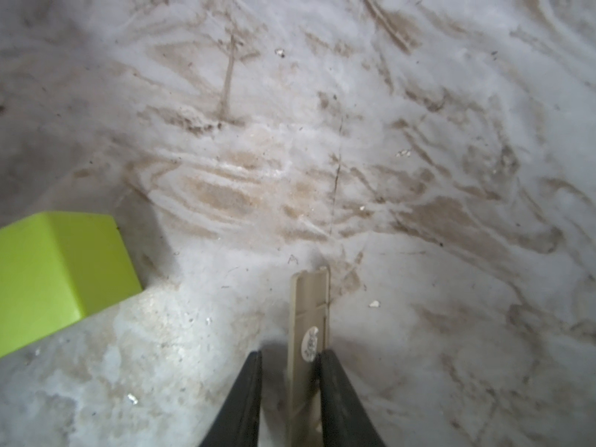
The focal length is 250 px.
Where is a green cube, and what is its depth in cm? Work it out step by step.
Position in the image: (47, 270)
Edge pixels: (16, 222), (63, 327)
Size in pixels = √((63 − 16)² + (327 − 222)²) = 115 px
Actual size ≈ 3.0 cm
Distance from the camera = focal length × actual size ÷ size in pixels = 250 × 3.0 ÷ 115 = 6.5 cm
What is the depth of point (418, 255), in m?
0.103
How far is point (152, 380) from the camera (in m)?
0.096
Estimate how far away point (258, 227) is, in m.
0.101
